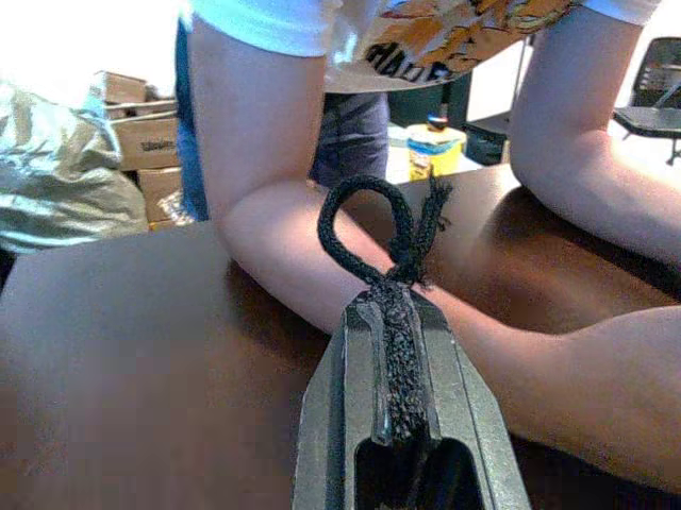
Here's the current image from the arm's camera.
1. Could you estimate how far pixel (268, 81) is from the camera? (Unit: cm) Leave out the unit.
26.8
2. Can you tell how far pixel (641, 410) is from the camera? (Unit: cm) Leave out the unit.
15.7
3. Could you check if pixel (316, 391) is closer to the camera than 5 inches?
yes
